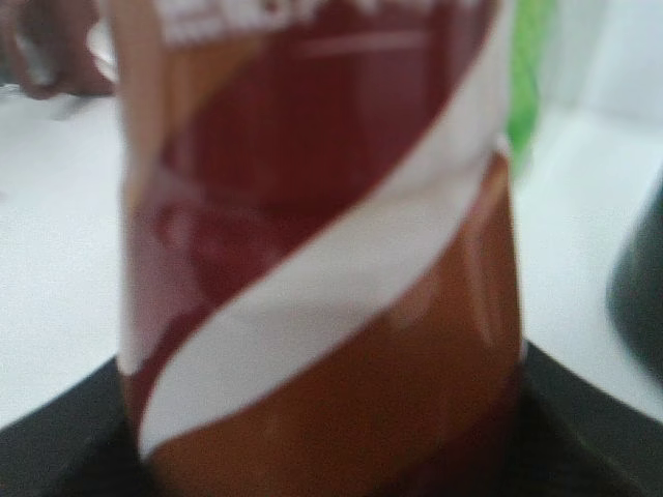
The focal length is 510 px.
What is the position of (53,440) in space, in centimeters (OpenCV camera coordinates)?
(-3.7, 2.8, 6.8)

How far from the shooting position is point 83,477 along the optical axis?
6.1cm

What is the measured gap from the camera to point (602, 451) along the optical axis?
62mm

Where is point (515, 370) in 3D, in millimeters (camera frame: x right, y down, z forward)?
(30, 23, 85)

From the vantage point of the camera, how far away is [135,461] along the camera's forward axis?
0.252 ft

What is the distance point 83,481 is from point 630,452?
0.07 metres

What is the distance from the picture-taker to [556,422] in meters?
0.07

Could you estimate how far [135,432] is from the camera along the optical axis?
7.7cm

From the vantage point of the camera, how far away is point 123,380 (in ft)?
0.28

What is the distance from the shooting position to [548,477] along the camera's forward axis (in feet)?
0.22

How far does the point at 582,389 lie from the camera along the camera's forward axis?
8.0 centimetres

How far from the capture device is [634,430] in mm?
68

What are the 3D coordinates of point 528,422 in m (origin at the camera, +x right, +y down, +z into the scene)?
(0.028, 0.028, 0.074)

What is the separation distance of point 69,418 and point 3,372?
93 mm
